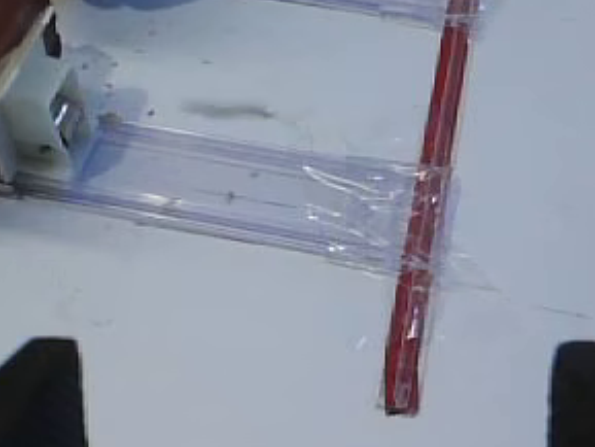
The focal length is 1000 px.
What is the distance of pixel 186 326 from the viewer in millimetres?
301

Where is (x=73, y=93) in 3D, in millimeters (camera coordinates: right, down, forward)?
(-69, -40, 311)

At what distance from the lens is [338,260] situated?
31.4cm

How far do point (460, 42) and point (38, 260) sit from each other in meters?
0.17

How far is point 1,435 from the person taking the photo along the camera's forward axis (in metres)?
0.10

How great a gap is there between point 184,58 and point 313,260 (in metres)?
0.10

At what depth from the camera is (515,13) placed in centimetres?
36.8

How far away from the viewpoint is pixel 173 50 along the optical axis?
360 millimetres

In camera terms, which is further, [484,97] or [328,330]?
[484,97]

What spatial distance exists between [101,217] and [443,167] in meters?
0.11

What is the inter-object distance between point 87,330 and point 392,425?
0.304 feet

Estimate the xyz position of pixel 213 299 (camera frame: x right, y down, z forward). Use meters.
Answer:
(-0.025, 0.023, 0.306)

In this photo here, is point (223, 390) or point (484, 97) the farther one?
point (484, 97)

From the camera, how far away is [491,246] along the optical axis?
316mm

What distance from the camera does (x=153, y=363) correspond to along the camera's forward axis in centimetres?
29.4

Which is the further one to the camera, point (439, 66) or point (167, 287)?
point (439, 66)

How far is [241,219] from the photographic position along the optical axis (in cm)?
32.2

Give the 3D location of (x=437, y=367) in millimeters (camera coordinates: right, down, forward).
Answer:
(41, 42, 295)

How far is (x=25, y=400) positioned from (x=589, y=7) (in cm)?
31.6

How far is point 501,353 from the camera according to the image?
29.7 centimetres

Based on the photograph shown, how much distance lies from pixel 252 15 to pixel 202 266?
0.11 meters
